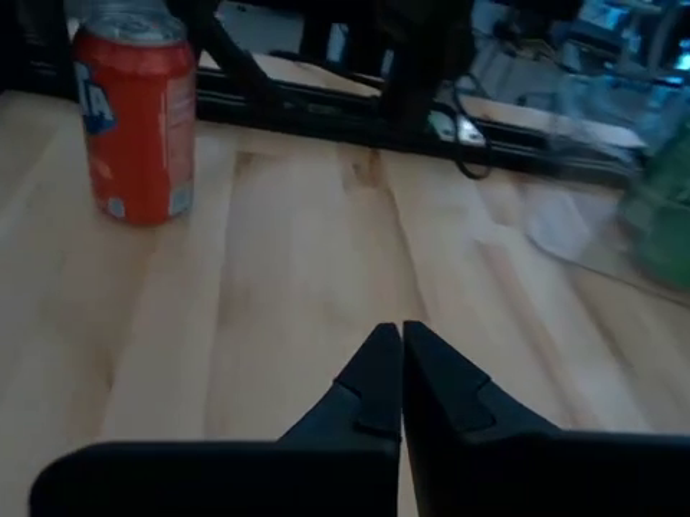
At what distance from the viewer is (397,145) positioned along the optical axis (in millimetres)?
470

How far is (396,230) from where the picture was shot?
0.379 m

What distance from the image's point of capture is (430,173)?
46.2 cm

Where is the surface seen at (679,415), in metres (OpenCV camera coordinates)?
(0.221, 0.104, 0.307)

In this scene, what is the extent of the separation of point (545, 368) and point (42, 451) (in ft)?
0.940

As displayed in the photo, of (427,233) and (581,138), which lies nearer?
(427,233)

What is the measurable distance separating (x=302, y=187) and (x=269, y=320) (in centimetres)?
14.6

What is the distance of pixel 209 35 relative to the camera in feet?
1.251

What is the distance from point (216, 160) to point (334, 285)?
0.160 metres

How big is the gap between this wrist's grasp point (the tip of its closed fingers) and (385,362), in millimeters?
27

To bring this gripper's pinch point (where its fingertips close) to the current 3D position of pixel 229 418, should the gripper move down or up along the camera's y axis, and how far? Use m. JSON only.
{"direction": "down", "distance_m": 0.061}

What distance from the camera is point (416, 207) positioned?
1.349ft

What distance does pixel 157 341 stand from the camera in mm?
254

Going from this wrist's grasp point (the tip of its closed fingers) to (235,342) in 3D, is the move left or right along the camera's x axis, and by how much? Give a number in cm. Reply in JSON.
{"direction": "left", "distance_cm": 7.2}

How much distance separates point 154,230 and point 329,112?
215mm

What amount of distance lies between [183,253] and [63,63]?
0.409ft

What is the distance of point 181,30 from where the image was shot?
0.267 metres

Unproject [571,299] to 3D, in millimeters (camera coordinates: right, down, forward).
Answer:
(179, 32, 370)

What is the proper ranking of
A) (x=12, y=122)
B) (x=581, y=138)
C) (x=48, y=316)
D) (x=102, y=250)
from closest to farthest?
(x=48, y=316) → (x=102, y=250) → (x=12, y=122) → (x=581, y=138)

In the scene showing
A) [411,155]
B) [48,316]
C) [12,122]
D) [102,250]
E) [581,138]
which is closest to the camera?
[48,316]

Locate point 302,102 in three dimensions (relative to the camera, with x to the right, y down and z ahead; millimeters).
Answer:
(-41, -149, 448)

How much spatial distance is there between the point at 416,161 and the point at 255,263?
22.9cm

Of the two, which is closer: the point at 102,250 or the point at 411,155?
the point at 102,250

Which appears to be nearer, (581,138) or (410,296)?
(410,296)

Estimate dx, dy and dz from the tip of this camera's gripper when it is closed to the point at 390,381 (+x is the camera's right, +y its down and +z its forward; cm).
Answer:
(-0.2, 0.0, -3.4)

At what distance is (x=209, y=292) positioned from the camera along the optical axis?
28.8cm

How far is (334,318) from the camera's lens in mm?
297
